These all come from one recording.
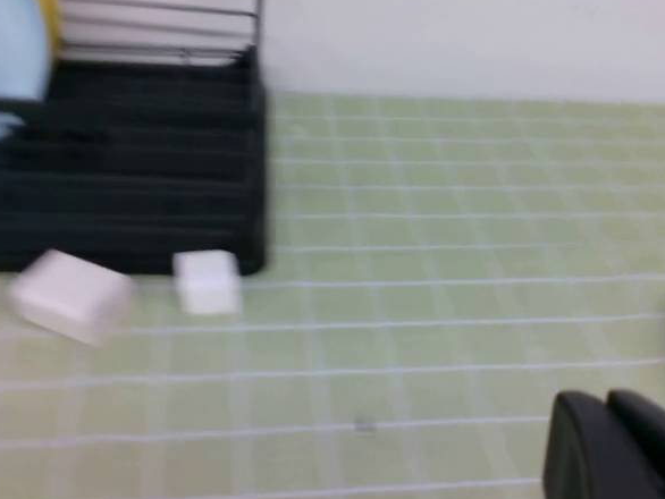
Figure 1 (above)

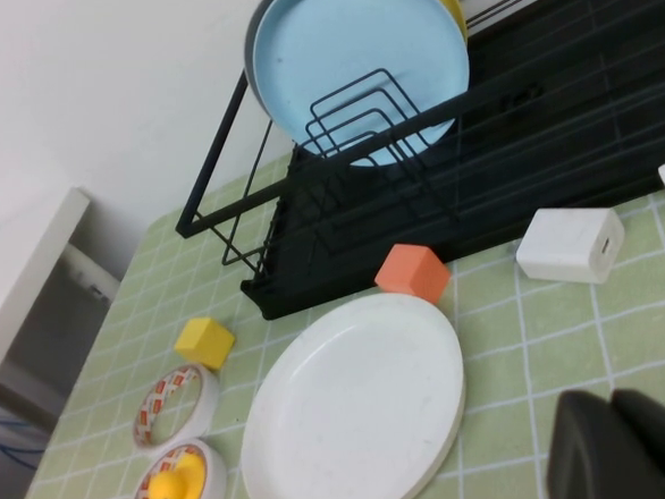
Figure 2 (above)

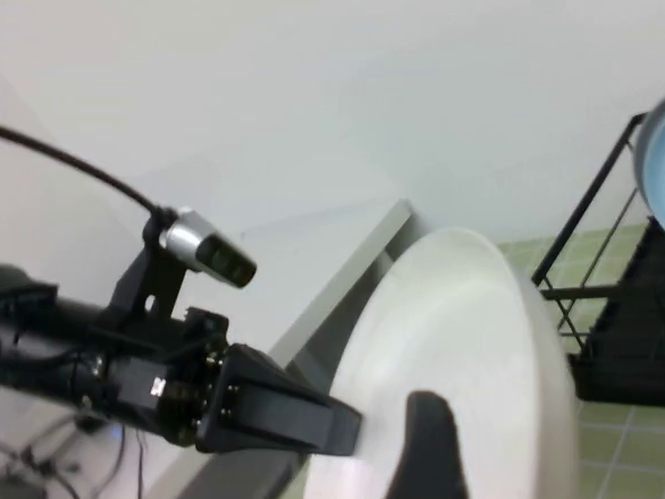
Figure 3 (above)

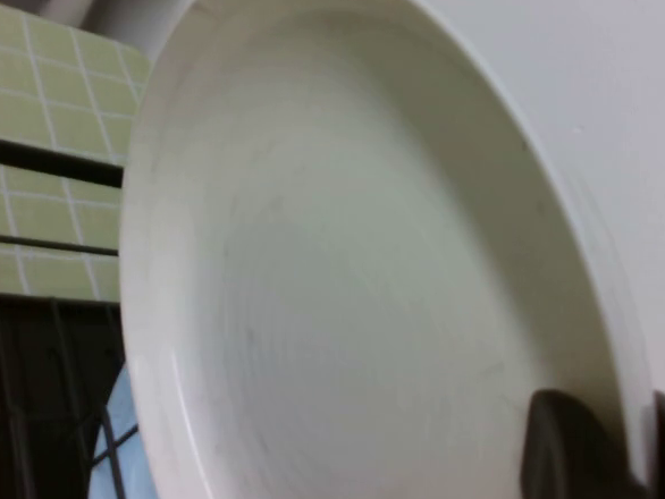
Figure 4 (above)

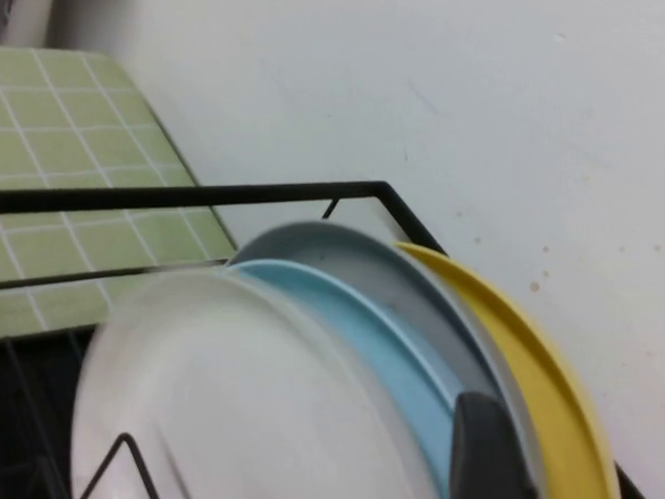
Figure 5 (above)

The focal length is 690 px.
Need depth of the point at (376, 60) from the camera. 0.420 m
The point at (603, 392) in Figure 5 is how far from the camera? 0.328 m
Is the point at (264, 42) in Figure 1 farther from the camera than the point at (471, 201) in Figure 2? yes
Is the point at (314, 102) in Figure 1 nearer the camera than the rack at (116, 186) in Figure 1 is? no
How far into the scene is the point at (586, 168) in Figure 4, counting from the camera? 0.346 m
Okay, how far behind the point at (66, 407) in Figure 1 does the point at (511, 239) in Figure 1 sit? 0.176 m
